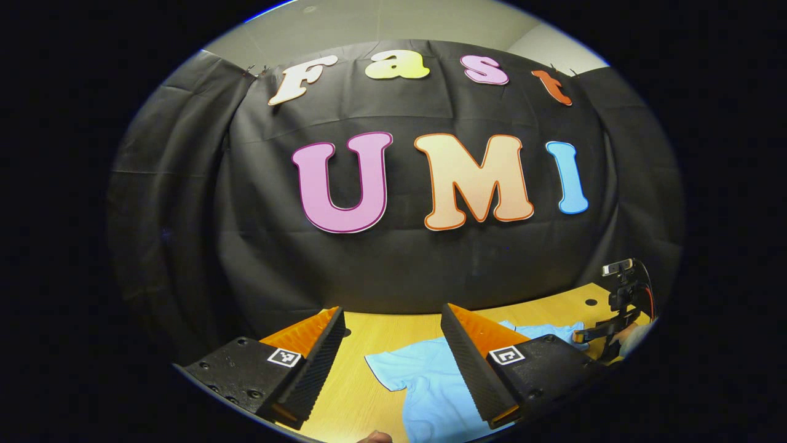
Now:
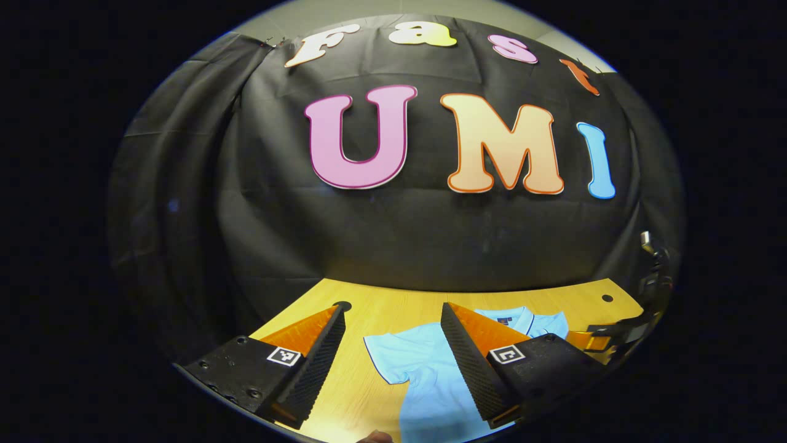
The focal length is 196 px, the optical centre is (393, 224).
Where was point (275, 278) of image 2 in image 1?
[279, 311]
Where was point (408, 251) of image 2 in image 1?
[396, 282]
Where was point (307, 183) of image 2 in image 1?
[301, 227]
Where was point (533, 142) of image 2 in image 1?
[502, 173]
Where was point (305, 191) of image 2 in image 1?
[300, 235]
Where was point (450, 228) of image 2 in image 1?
[430, 260]
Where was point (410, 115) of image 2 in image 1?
[387, 162]
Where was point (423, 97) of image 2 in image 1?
[399, 141]
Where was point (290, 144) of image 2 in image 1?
[282, 190]
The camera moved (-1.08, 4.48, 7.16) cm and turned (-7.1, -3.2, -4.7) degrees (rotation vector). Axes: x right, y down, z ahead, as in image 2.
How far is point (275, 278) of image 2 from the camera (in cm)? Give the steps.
Match in image 1: (279, 311)
Lens distortion: too large to triangulate
Depth ~ 54.0 cm
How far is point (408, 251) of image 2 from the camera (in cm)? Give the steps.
Match in image 1: (396, 282)
Lens distortion: too large to triangulate
Depth ~ 47.9 cm
